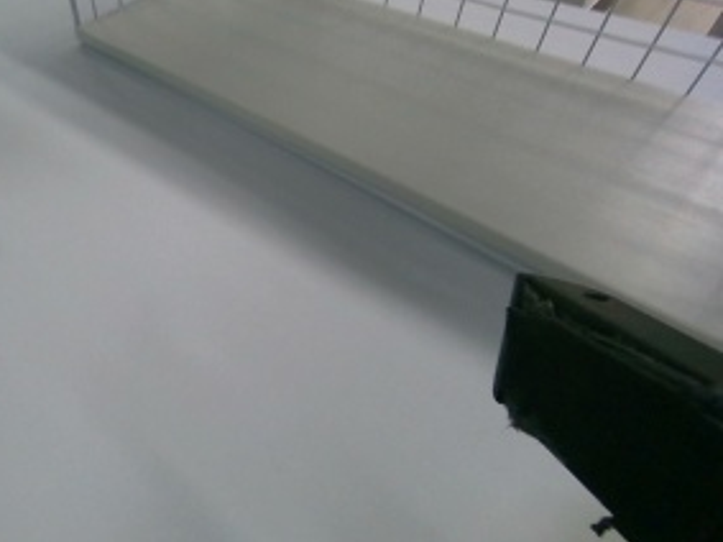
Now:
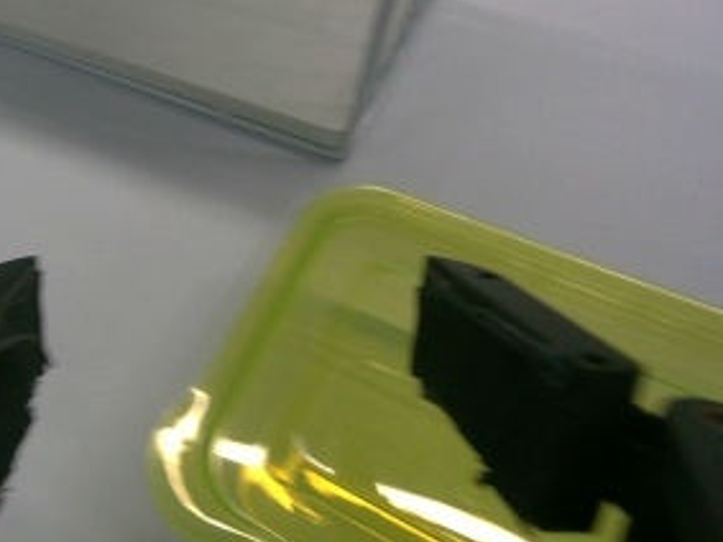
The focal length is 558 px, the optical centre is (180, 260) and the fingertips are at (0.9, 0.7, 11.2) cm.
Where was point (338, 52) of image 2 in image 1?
[708, 233]
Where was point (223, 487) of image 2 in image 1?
out of view
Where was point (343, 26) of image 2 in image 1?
[711, 200]
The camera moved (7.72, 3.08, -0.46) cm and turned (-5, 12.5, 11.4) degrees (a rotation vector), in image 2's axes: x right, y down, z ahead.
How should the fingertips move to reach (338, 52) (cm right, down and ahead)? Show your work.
In image 1: (708, 233)
Lens distortion: small
With the camera's turn undone = (708, 233) rotated by (5, -12.5, -11.4) degrees = (503, 113)
Shift in x = 503 − 338 = 165 px
Pixels from centre = 503 − 180 = 323 px
Depth = (focal length × move right − pixels from centre × move ahead) / shift = (558 × 7.72 − 323 × (-0.46)) / 165 = (4307.76 − (-148.58)) / 165 = 4456.34 / 165 = 27.0 cm
Right of the camera = (x − centre x) × depth / focal length = (338 − 180) × 27.0 / 558 = 7.6 cm
Down from the camera = (y − centre y) × depth / focal length = (52 − 260) × 27.0 / 558 = -10.1 cm
From the fingertips = (right, down, depth) − fingertips = (7.6, -10.1, 27.0) − (0.9, 0.7, 11.2) = (6.7, -10.8, 15.8) cm
Between the fingers? no
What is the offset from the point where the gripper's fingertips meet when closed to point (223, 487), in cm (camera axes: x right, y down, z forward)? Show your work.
In image 1: out of view, so can't triangulate
Estimated depth ≈ 17.1 cm
Right of the camera = (x − centre x) × depth / focal length = (223 − 180) × 17.1 / 558 = 1.3 cm
Down from the camera = (y − centre y) × depth / focal length = (487 − 260) × 17.1 / 558 = 7.0 cm
From the fingertips = (right, down, depth) − fingertips = (1.3, 7.0, 17.1) − (0.9, 0.7, 11.2) = (0.4, 6.3, 5.9) cm
Between the fingers? no
